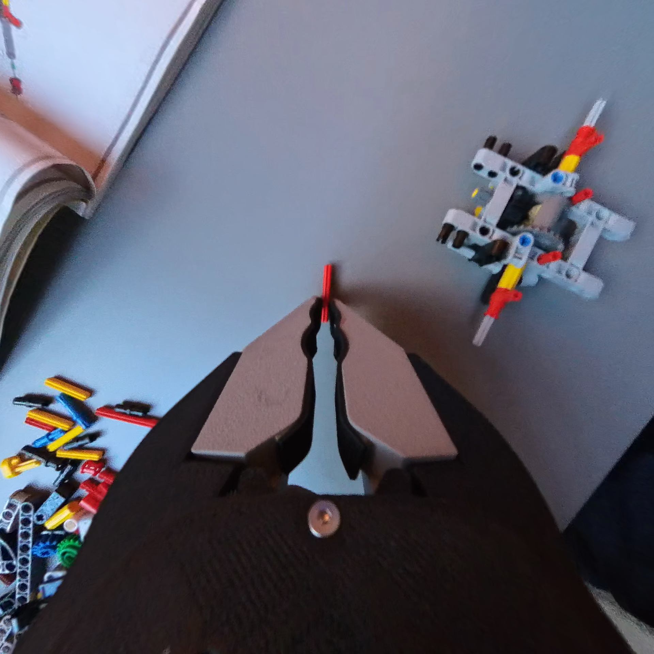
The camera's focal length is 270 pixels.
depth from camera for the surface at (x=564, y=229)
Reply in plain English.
The depth is 154 millimetres.

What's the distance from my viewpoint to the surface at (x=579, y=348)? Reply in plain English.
Roughly 161 millimetres from the viewpoint.

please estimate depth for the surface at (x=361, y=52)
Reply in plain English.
It's 143 millimetres away.

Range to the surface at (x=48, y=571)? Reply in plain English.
It's roughly 165 millimetres from the lens.

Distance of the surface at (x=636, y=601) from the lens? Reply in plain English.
216 millimetres from the camera.

